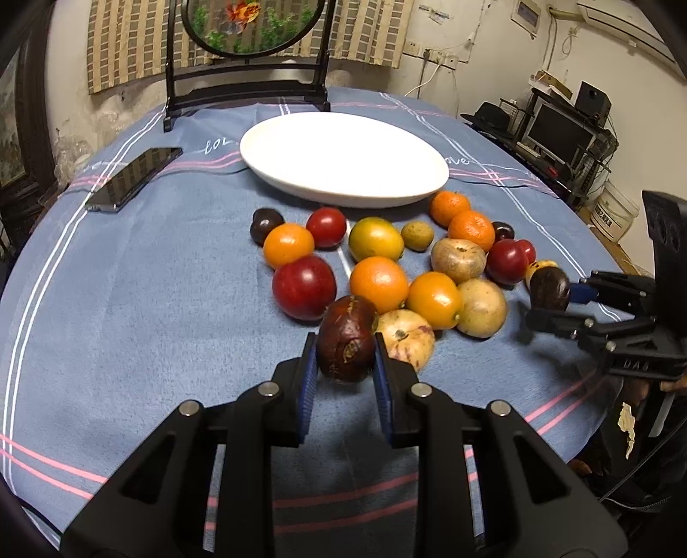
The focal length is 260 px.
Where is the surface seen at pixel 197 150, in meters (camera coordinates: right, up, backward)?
(-0.208, 0.174, -0.307)

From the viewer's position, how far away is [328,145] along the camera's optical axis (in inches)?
13.49

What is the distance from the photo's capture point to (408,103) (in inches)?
24.64

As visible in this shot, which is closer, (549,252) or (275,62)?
(549,252)

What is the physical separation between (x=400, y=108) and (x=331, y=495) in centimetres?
71.8

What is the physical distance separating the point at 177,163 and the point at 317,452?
353 mm

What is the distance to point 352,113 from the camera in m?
0.501

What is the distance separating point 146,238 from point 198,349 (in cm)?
13.1

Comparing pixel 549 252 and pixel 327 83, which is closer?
pixel 549 252

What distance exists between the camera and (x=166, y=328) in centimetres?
14.1

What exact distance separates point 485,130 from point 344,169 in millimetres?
1222

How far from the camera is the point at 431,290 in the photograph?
15.5cm

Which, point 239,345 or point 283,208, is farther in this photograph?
point 283,208

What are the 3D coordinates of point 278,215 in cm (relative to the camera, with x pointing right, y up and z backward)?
(-5.2, 4.5, -20.3)

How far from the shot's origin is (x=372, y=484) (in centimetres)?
9.4

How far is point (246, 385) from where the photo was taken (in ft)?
0.423

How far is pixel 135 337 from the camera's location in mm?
131

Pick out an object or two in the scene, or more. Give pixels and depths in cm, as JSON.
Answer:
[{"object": "table", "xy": [150, 301], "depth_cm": 15.1}, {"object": "white oval plate", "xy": [344, 159], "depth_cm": 32.0}, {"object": "dark purple-brown fruit", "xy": [347, 339], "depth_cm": 9.9}, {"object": "black phone", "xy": [134, 180], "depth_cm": 23.6}, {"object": "orange citrus", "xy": [379, 283], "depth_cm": 15.6}, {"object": "dark wooden stand", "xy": [247, 88], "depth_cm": 44.7}]
